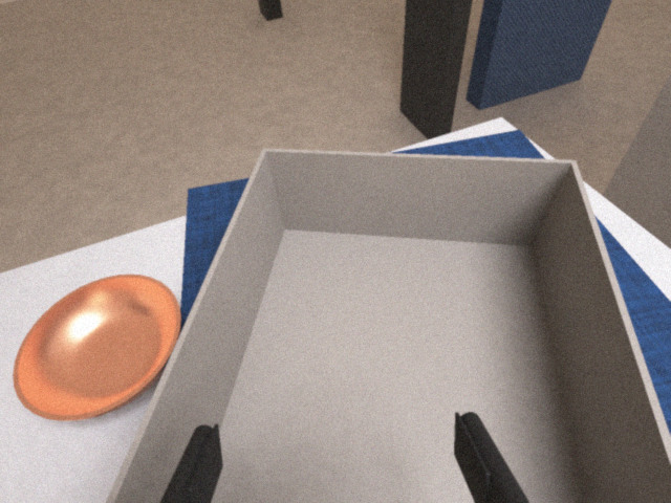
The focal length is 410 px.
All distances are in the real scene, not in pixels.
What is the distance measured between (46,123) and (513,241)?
8.221ft

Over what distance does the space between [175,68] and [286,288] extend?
254.5cm

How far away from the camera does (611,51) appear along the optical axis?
85.94 inches

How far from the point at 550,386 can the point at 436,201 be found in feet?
0.45

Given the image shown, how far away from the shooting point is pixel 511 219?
0.30 meters

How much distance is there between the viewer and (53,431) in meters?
0.25

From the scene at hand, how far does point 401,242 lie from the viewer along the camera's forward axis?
0.33m

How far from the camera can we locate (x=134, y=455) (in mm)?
161

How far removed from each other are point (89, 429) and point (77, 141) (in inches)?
84.19

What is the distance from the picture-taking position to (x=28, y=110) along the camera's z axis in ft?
7.25

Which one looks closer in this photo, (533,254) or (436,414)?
(436,414)

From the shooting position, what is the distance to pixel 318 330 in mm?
280

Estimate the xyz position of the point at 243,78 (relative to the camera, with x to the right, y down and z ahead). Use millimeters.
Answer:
(-508, -961, 2280)

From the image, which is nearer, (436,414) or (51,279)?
(436,414)

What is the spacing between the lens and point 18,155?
1937mm

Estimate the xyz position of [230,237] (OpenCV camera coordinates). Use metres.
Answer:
(-0.060, -0.008, 0.235)

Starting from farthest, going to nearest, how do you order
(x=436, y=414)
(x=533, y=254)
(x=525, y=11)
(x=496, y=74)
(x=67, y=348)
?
(x=496, y=74)
(x=525, y=11)
(x=533, y=254)
(x=67, y=348)
(x=436, y=414)

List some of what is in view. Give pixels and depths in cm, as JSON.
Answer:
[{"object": "bowl", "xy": [98, 348], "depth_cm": 28.1}, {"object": "bin", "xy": [407, 340], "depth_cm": 27.0}]
